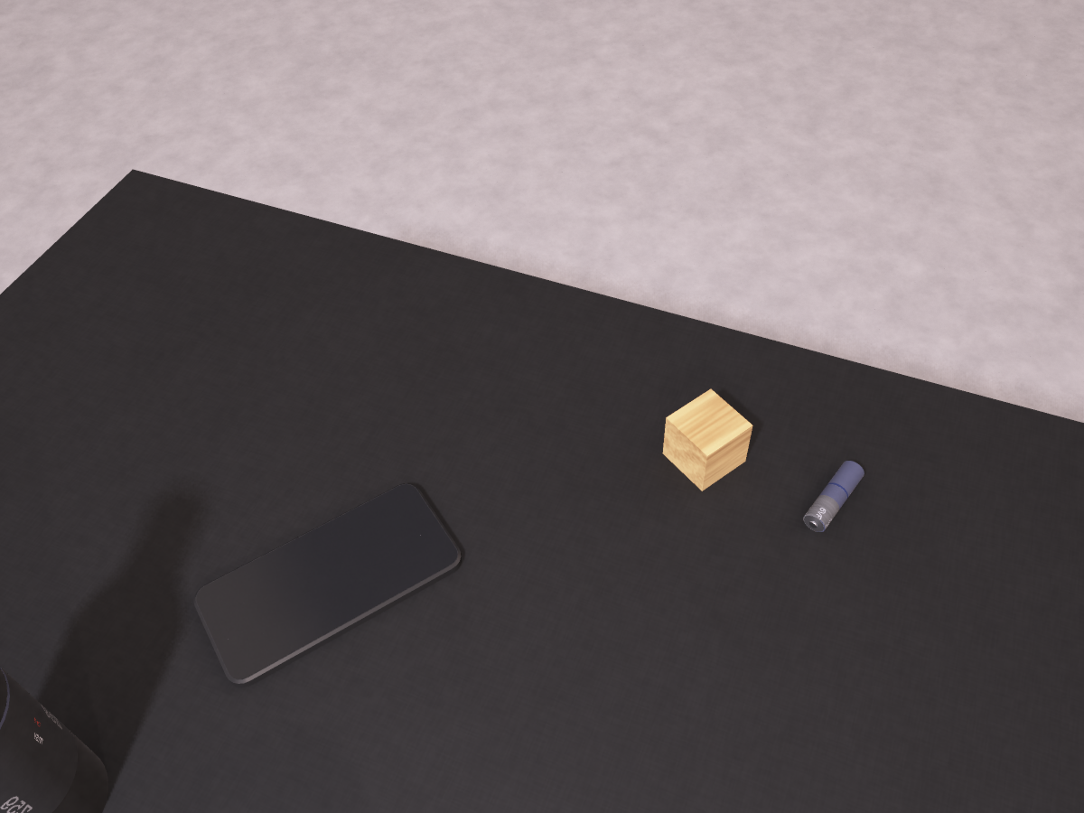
> I need the actual distance from the spot at x=1053, y=515 to the block near x=706, y=439, not the on-screen one. Use centimeters.
about 21.3 cm
> I need the actual distance from the battery near x=834, y=496 to the spot at x=891, y=715, not the on-screen one. Use centimeters.
about 13.0 cm
> I need the actual distance from the spot at x=16, y=677 to the spot at x=106, y=735, not the on-screen one. Use centimeters.
about 6.9 cm
> I need the actual distance from the spot at x=845, y=173 to the spot at x=175, y=372, not the on-screen one. Use centimeters.
about 188.7 cm
> Tell me how far into the scene the block near x=706, y=439 sits, measured from the camera. Use centimeters.
about 59.4 cm
